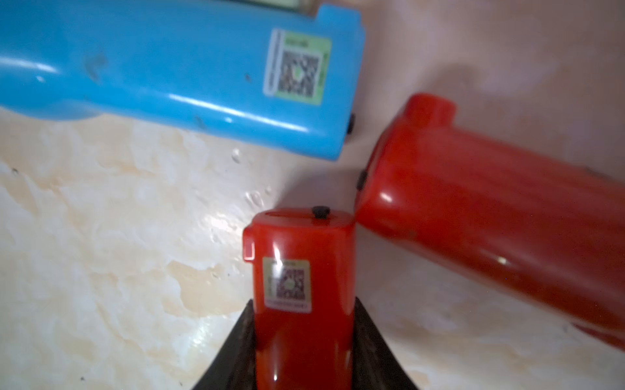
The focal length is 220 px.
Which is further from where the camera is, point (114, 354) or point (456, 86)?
point (114, 354)

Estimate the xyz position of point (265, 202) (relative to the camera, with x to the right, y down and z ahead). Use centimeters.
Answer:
(-1.7, 0.6, 9.5)

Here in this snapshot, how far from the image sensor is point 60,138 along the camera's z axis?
10.6cm

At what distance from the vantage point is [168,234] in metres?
0.11

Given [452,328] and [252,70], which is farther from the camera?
[452,328]

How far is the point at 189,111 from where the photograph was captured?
62 millimetres

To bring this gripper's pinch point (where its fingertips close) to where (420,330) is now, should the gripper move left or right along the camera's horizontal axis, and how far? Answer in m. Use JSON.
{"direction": "right", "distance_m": 0.049}

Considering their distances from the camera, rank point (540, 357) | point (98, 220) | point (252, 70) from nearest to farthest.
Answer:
1. point (252, 70)
2. point (540, 357)
3. point (98, 220)

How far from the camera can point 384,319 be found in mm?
96

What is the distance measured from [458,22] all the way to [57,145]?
0.18m

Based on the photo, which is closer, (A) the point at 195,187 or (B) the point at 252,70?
(B) the point at 252,70

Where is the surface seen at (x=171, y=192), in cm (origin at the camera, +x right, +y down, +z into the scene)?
(-6.2, 0.2, 10.1)

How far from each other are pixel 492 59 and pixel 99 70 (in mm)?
119

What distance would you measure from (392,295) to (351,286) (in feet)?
0.11

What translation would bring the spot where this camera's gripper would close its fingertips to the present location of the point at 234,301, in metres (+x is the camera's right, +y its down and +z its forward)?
(-0.035, 0.001, 0.012)

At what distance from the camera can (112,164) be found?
0.10m

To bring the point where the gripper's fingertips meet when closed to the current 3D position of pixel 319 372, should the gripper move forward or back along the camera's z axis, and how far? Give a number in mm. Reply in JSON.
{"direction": "back", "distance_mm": 24}

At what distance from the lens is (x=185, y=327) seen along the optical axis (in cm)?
11.5

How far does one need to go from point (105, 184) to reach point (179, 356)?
0.305ft

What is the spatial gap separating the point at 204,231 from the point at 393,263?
0.09 metres

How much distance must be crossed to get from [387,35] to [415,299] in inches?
3.79

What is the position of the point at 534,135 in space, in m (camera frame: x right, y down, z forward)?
(0.078, -0.017, 0.074)

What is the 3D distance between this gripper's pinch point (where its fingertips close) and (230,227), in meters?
0.05

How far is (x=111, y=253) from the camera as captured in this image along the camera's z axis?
4.50 inches

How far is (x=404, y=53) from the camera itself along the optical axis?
0.248ft

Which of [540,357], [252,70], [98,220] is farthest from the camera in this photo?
[98,220]

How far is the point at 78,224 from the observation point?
0.375 feet
